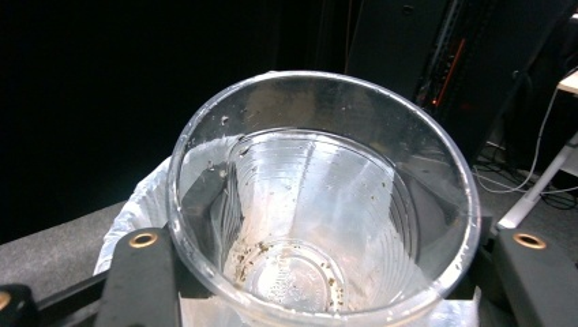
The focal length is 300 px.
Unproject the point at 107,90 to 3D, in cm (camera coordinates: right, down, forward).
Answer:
(-61.9, -24.8, 100.4)

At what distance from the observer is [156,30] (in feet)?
3.284

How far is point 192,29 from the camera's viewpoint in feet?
3.532

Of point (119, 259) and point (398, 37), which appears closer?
point (119, 259)

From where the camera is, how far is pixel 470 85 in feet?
5.271

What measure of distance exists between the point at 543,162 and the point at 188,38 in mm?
1957

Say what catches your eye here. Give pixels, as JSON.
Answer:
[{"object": "clear plastic cup", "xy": [321, 205]}]

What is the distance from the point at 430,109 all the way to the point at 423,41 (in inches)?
26.11

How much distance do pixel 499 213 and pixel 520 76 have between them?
0.715m

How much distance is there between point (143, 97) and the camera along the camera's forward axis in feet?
3.595

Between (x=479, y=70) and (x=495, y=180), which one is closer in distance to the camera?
(x=479, y=70)

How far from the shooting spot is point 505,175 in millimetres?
1825

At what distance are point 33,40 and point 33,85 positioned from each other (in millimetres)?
132

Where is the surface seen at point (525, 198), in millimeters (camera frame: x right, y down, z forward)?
(1301, 193, 1614)

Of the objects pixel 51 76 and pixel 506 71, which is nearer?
pixel 51 76

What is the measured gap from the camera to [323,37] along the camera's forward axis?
1412 mm

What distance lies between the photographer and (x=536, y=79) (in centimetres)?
155.9

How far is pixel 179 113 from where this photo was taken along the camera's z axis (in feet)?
4.020
